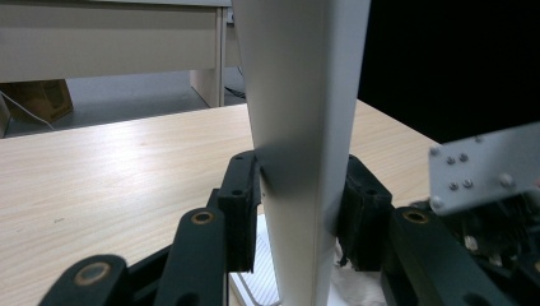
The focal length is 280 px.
Distance of the stem located at (299, 128) relative to the spot at pixel (217, 176)?
A) 0.328 m B) 0.472 m
A
Between the spot at pixel (112, 182) and the spot at pixel (487, 160), how far is it?
A) 0.194 m B) 0.540 m C) 0.384 m D) 0.273 m
C
I'd like the distance from the camera to the spot at pixel (396, 279).
A) 0.120 m B) 0.070 m
B
Which is closest to the camera between the spot at pixel (487, 160) and the spot at pixel (112, 182)?
A) the spot at pixel (112, 182) B) the spot at pixel (487, 160)
B
Tell me how far it is between the spot at pixel (152, 242) and the spot at pixel (119, 186).
A) 0.183 m B) 0.316 m C) 0.106 m
C
How far does the spot at pixel (119, 186) lie from the point of view of this shot?
A) 0.163 m B) 0.755 m C) 1.628 m D) 0.350 m
D
Which is further off, the spot at pixel (152, 242) or the stem located at (299, 128)?
A) the spot at pixel (152, 242) B) the stem located at (299, 128)
A
The spot at pixel (28, 29) vs the spot at pixel (217, 176): is the first one nearer the camera?
A) No B) Yes
A
